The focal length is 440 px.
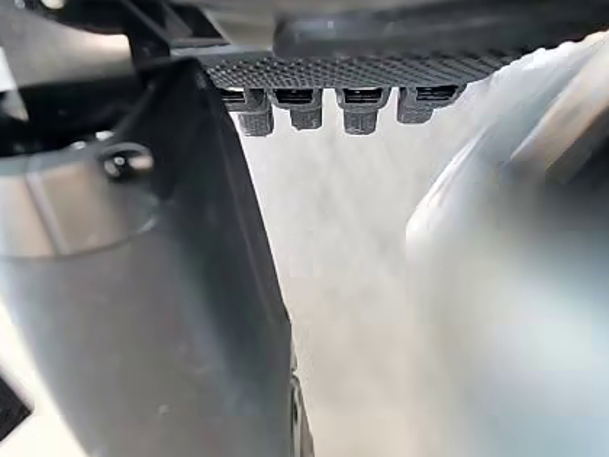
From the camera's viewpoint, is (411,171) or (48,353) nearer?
(48,353)

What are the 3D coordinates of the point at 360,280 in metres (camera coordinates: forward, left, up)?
(0.796, -0.105, -0.096)

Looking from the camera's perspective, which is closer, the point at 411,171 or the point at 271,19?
the point at 271,19

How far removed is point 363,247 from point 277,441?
696mm

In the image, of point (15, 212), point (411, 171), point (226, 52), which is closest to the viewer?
point (15, 212)

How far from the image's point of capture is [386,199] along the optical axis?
0.701 meters

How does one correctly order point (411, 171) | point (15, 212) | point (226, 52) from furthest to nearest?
point (411, 171) → point (226, 52) → point (15, 212)

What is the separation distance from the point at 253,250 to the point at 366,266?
2.375 ft

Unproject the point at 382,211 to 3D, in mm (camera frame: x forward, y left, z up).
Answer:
(714, -130, 28)

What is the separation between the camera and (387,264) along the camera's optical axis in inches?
29.68

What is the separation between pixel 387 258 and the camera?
74.8 cm

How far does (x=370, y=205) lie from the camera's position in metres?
0.719

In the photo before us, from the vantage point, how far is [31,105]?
2.13 inches

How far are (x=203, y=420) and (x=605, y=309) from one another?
201mm

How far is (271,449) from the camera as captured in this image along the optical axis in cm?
7.3

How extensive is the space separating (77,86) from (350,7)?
0.034 meters

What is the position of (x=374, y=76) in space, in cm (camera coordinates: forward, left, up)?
(8.0, -1.3, 2.8)

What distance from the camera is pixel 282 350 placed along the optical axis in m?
0.074

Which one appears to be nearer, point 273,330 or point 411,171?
point 273,330

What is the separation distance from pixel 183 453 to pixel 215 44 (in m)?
0.061

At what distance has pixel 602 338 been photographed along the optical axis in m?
0.197

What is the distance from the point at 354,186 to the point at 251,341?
66.5 centimetres

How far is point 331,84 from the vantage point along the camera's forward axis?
9.0 centimetres
